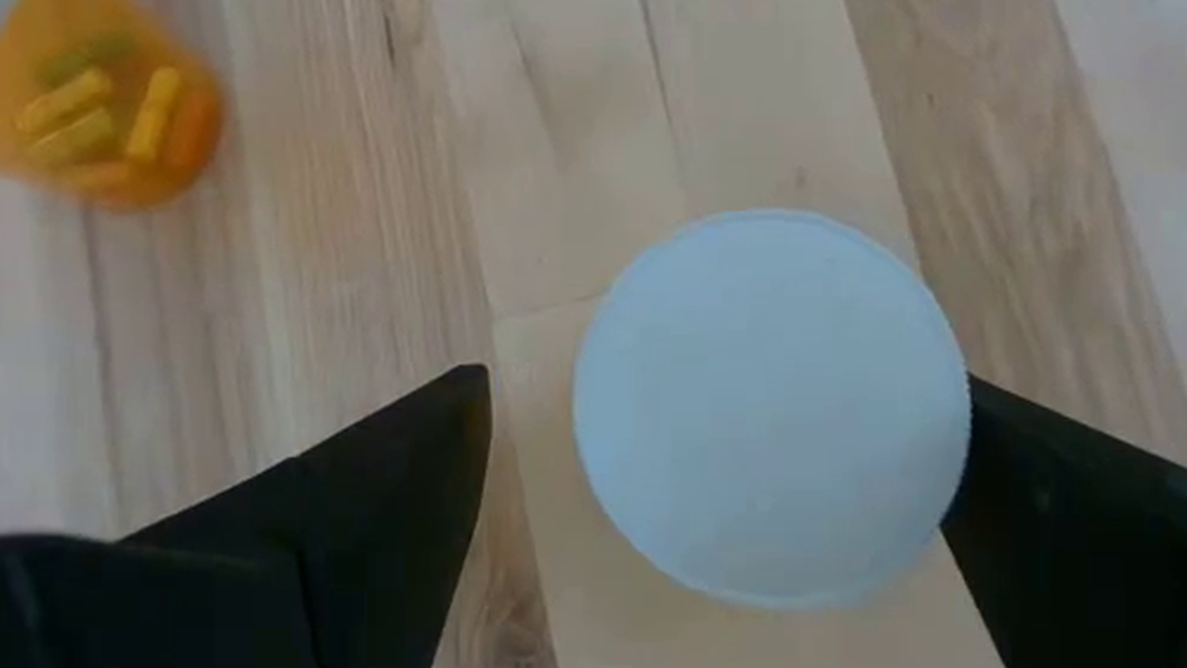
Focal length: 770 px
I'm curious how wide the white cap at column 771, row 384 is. 4 cm.
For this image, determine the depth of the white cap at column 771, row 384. 9 cm.
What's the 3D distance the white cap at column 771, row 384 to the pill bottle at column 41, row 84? 11 cm.
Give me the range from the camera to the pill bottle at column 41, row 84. 11 cm.
